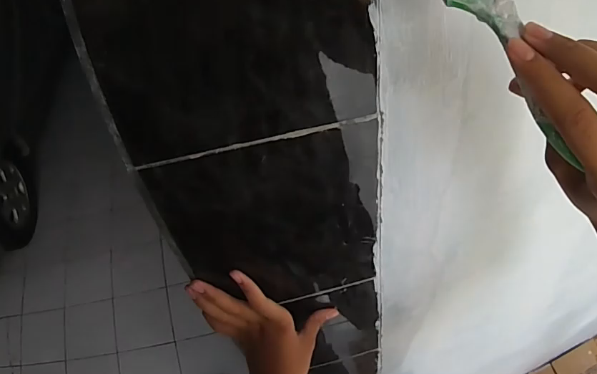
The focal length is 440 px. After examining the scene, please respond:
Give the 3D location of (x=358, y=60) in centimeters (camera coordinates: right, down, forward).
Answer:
(4.2, -8.9, 30.0)

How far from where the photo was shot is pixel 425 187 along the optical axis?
1.389 ft

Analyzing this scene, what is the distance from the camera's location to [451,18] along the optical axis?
0.291m

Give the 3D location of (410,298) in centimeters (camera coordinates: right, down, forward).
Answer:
(15.0, 16.1, 59.6)

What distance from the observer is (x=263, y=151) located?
34.4cm

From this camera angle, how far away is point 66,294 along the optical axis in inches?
81.52

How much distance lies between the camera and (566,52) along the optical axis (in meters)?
0.180

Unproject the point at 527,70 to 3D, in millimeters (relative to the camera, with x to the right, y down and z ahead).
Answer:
(113, -55, 191)

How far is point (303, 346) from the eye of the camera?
0.511m

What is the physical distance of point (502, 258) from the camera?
586mm

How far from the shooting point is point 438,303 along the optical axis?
2.111 ft

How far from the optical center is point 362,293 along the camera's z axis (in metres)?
0.544
